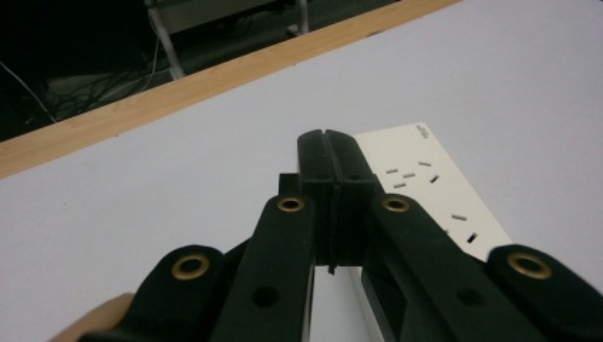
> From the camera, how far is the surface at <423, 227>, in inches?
2.7 in.
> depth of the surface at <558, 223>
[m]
0.202 m.
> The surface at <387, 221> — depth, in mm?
72 mm.
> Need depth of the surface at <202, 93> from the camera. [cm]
37.5 cm.
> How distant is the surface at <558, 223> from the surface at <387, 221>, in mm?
200 mm.
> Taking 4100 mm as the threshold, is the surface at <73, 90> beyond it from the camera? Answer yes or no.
No.
